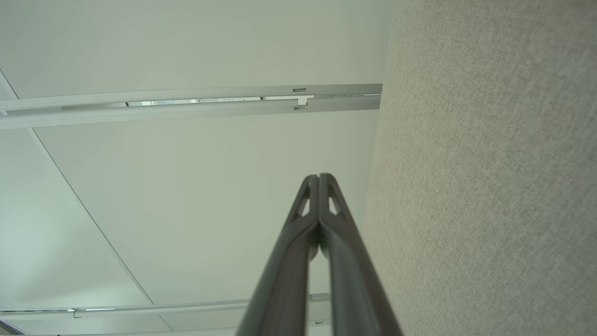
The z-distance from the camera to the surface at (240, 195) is 86 cm.
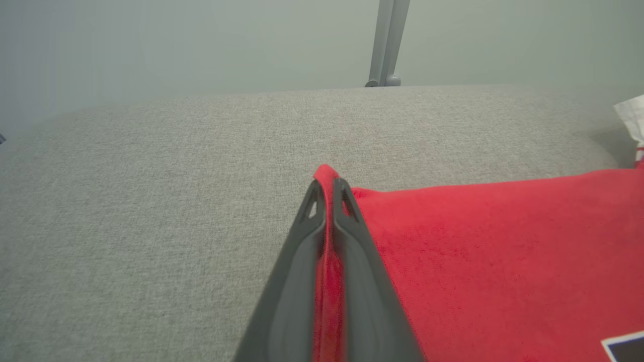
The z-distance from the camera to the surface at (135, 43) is 49 cm.
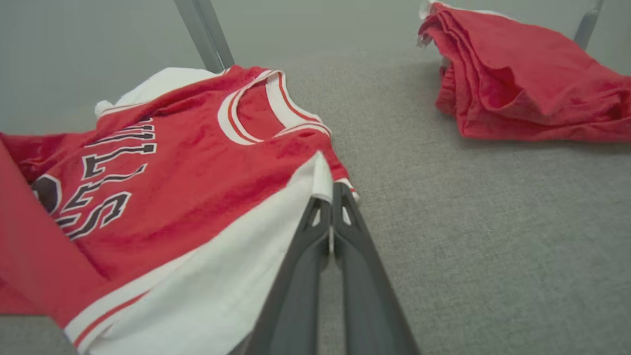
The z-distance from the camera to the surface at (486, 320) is 12 cm.
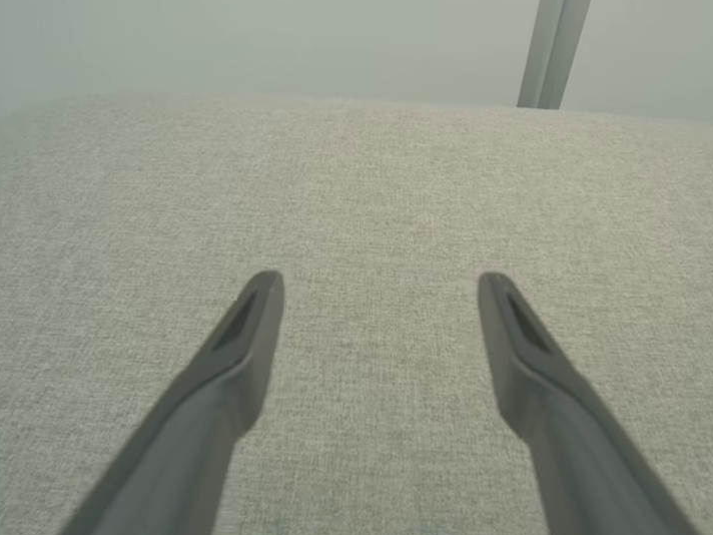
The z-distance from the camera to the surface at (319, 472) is 17 cm.
